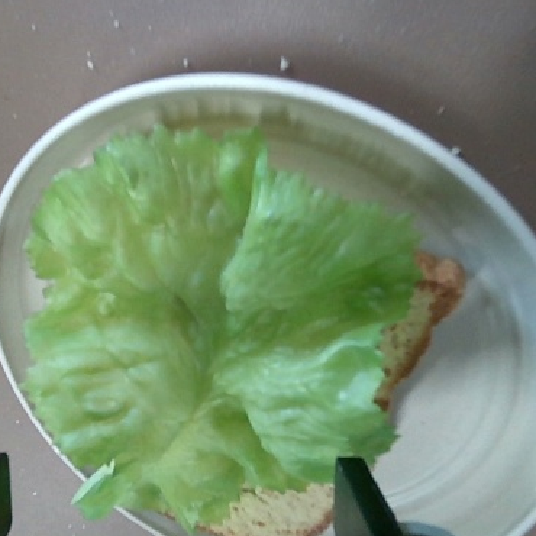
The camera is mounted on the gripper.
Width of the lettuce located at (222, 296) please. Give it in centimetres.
Maybe 9.0 centimetres.
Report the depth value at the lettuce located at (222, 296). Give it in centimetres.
It's 13.8 centimetres away.
